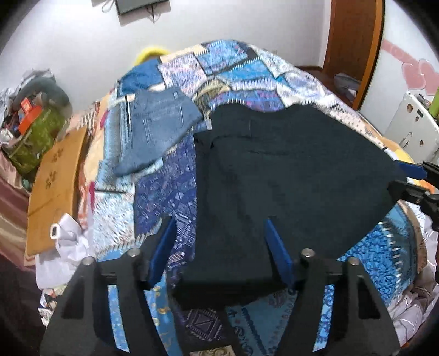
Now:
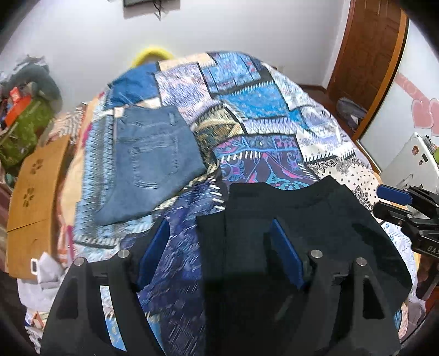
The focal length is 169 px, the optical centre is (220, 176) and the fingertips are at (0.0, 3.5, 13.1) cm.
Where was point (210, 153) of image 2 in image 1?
[205, 107]
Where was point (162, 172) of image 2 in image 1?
[170, 130]
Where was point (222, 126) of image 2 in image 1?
[214, 90]
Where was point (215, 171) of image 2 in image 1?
[209, 113]
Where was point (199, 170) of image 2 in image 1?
[198, 118]
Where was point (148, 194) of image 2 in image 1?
[159, 146]
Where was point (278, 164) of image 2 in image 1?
[261, 109]
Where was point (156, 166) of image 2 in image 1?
[165, 127]
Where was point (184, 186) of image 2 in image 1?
[187, 131]
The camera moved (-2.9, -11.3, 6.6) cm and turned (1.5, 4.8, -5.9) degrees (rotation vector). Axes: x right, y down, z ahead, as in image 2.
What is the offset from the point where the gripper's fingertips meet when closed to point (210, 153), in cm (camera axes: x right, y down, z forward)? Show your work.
Match in image 1: (205, 107)
Lens distortion: too large to triangulate
Depth ≈ 29.9 cm
Right of the camera = (x - centre x) · depth / focal length = (210 - 220) · 29.9 / 169 = -1.8 cm
Down from the camera = (y - centre y) · depth / focal length = (153 - 176) · 29.9 / 169 = -4.1 cm
From the fingertips = (right, down, depth) - fingertips = (-1.8, -4.1, 29.9) - (0.0, 3.5, 13.1) = (-1.8, -7.6, 16.8) cm
Between the fingers? no
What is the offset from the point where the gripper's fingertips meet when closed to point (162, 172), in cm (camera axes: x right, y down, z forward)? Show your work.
Match in image 1: (170, 130)
Lens distortion: too large to triangulate
Depth ≈ 32.7 cm
Right of the camera ≈ -11.7 cm
Down from the camera ≈ -0.7 cm
From the fingertips = (right, down, depth) - fingertips = (-11.7, -0.7, 32.7) - (0.0, 3.5, 13.1) = (-11.7, -4.2, 19.6) cm
Between the fingers? no
